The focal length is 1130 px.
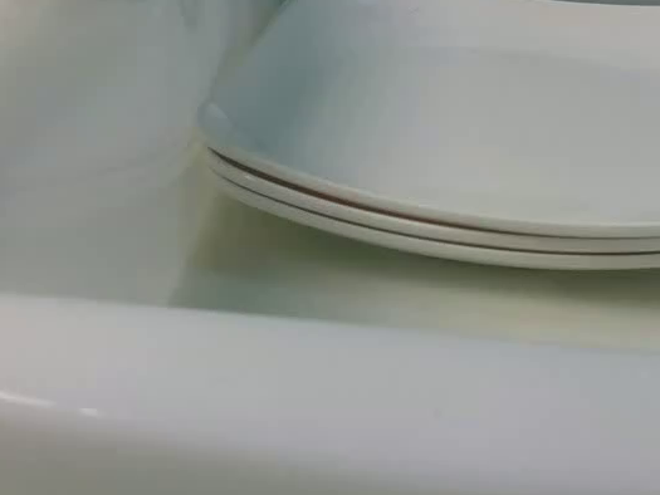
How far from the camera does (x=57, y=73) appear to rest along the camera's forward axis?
1.089 ft

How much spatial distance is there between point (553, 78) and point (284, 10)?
136 mm

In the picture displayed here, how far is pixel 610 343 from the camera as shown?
0.408 meters

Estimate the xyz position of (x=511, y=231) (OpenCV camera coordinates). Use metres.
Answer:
(0.067, -0.006, 0.417)

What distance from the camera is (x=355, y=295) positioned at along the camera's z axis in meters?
0.431

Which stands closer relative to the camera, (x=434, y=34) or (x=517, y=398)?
(x=517, y=398)

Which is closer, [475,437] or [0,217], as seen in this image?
[475,437]

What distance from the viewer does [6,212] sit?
0.299 metres

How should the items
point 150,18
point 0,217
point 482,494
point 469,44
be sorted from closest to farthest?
1. point 482,494
2. point 0,217
3. point 150,18
4. point 469,44

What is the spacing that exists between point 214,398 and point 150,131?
26.3 cm

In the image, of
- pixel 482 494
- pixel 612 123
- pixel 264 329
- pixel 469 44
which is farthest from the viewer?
pixel 469 44

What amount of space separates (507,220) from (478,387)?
10.43 inches

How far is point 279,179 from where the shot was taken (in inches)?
16.96

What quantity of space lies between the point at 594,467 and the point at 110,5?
10.94 inches

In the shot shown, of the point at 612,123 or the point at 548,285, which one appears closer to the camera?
the point at 548,285

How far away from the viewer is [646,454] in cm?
14.0

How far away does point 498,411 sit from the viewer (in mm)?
148

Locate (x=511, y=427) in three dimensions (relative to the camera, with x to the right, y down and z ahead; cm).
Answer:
(2.3, 2.3, 14.5)

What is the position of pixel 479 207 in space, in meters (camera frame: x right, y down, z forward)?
(0.059, -0.016, 0.448)

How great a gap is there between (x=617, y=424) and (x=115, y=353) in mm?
70

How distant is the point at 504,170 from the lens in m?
0.471

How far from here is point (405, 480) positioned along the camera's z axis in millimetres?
142

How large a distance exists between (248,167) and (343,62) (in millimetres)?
126
